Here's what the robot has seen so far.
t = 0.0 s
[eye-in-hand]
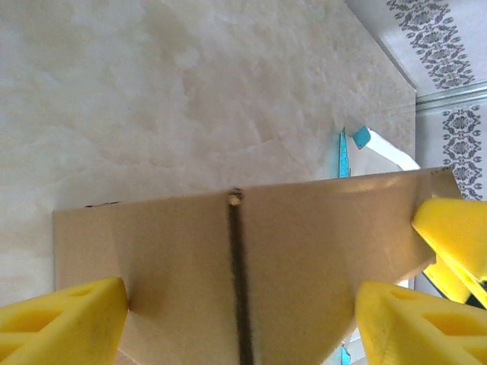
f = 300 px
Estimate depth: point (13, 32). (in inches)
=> 6.3
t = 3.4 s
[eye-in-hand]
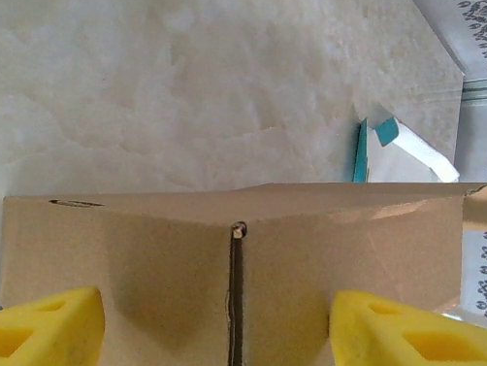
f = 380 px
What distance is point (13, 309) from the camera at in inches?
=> 2.9
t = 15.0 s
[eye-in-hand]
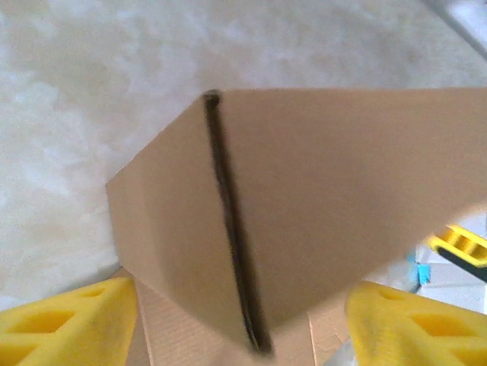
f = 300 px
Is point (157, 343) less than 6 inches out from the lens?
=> no
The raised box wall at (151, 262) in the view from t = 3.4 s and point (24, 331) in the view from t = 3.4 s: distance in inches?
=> 1.3
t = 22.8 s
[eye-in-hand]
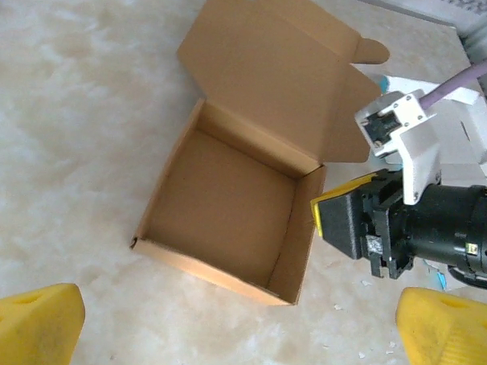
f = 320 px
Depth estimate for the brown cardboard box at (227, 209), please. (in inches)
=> 13.3
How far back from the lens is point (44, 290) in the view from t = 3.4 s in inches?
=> 5.4
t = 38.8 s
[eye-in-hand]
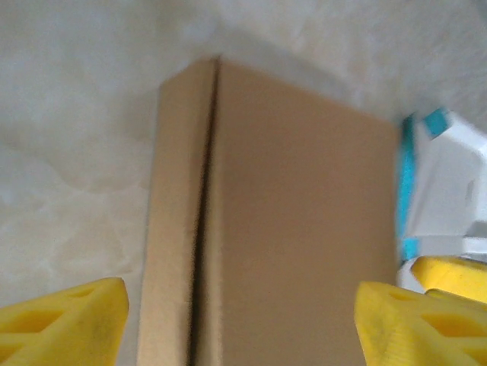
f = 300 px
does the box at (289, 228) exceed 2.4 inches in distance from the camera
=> yes
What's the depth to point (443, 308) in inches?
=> 2.8
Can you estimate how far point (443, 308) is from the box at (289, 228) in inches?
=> 2.7
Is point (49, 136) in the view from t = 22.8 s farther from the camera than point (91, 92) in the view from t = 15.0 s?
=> yes
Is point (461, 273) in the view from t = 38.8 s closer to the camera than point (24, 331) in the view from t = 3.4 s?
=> no
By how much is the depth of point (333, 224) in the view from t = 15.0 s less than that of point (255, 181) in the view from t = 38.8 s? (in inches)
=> 2.0
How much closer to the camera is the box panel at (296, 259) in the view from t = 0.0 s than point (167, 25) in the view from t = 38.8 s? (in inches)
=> 3.0
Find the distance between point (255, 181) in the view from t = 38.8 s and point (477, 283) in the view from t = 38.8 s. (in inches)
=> 7.6
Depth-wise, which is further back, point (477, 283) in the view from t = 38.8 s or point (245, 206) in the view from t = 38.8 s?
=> point (477, 283) in the view from t = 38.8 s
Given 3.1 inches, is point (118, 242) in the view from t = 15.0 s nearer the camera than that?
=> no
